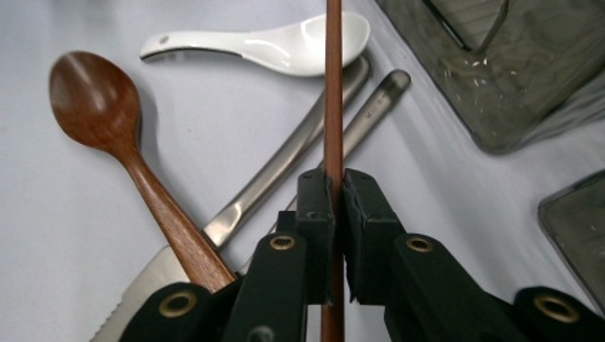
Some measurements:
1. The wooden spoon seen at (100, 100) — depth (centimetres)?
15.6 centimetres.
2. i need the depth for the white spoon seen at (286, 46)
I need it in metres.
0.170 metres.
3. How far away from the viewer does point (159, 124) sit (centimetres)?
16.4 centimetres.
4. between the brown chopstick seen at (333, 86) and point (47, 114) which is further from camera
Point (47, 114).
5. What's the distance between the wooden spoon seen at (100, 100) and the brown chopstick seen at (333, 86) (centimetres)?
12.2 centimetres.
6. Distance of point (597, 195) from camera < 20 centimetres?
Yes.
